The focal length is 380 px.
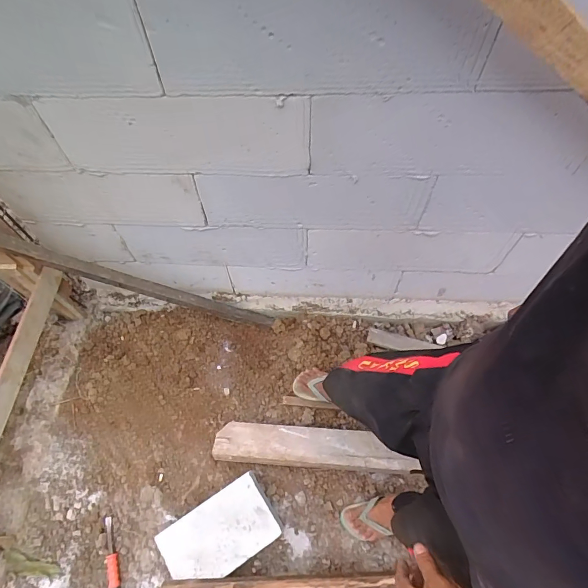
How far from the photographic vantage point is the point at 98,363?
51.79 inches

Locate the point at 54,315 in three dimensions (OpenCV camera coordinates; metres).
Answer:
(-0.875, 0.083, 1.321)

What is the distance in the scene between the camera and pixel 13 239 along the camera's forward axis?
0.977 metres

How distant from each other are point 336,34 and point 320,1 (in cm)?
5.4

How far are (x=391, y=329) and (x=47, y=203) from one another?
1159 mm

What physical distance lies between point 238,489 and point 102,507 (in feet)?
1.467

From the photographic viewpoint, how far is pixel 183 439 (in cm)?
119.6

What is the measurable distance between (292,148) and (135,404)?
979 millimetres

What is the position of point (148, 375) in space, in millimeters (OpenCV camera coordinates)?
(-529, 299, 1316)

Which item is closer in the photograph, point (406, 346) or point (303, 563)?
point (303, 563)

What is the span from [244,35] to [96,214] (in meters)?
0.635

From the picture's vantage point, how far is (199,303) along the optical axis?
4.222ft

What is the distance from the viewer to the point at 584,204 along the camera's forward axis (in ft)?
3.068

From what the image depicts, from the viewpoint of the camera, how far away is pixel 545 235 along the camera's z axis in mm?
1048

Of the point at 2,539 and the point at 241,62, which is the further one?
the point at 2,539

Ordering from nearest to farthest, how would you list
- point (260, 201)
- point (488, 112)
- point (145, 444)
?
1. point (488, 112)
2. point (260, 201)
3. point (145, 444)

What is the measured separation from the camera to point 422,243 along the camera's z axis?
110.9cm

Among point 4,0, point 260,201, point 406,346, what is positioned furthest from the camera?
point 406,346

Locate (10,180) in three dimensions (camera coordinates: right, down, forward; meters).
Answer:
(-0.722, -0.285, 0.938)

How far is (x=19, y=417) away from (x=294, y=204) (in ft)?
3.722

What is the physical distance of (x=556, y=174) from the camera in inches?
35.02

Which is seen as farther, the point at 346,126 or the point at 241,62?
the point at 346,126

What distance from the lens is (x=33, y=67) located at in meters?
0.700
